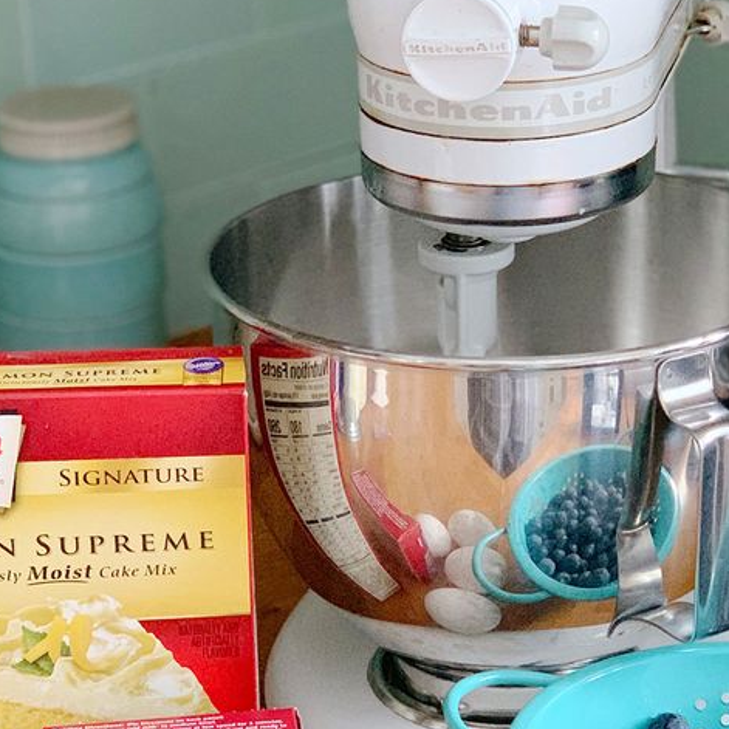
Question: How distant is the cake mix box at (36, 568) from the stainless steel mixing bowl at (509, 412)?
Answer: 17.3 centimeters

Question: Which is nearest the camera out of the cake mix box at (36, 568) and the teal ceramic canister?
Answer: the cake mix box

